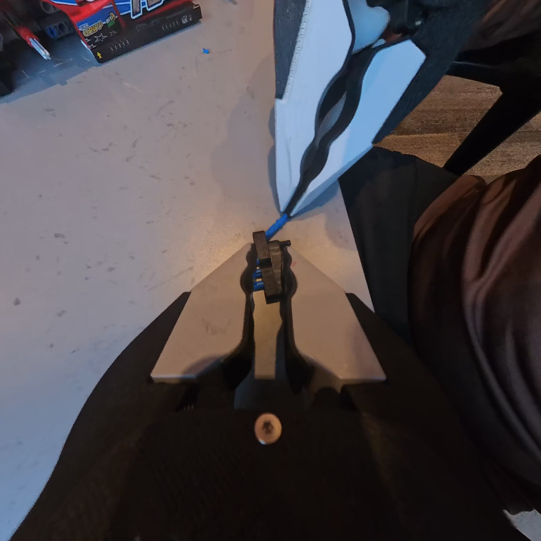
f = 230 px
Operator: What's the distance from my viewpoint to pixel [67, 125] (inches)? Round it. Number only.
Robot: 6
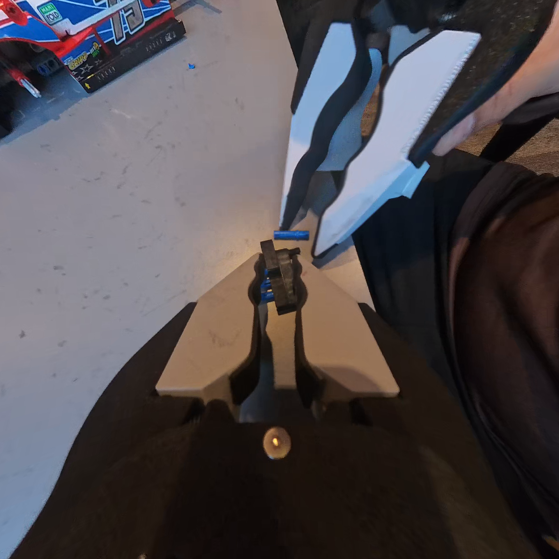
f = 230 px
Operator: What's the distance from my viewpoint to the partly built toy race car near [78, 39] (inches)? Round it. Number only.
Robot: 6
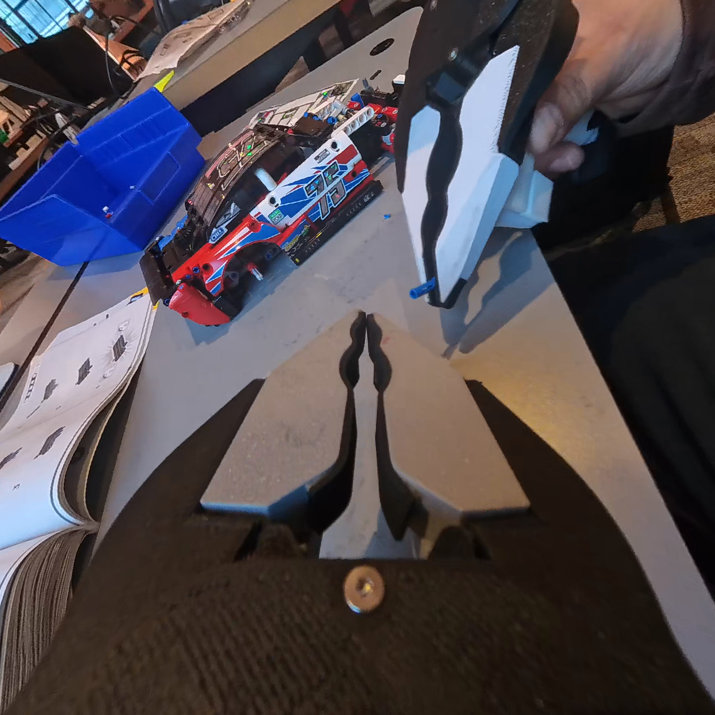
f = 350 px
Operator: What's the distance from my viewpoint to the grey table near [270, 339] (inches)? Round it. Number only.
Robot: 10
